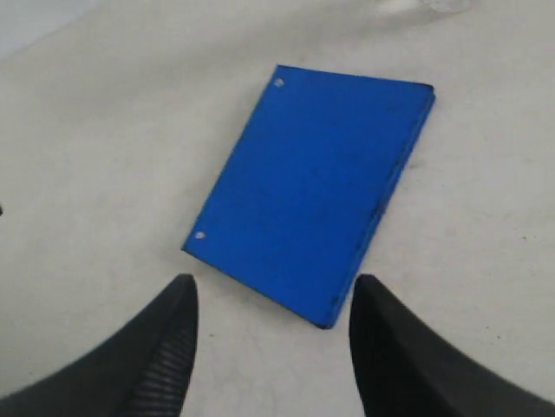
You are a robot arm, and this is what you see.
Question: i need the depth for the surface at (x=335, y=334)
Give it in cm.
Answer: It's roughly 29.0cm from the lens.

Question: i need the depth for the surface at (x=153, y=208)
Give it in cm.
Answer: It's roughly 44.5cm from the lens.

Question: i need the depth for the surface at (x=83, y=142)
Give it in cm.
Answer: It's roughly 57.8cm from the lens.

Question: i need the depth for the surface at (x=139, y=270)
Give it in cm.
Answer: It's roughly 42.1cm from the lens.

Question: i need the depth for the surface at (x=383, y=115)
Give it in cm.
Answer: It's roughly 31.9cm from the lens.

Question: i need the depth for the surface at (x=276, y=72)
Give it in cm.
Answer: It's roughly 39.7cm from the lens.

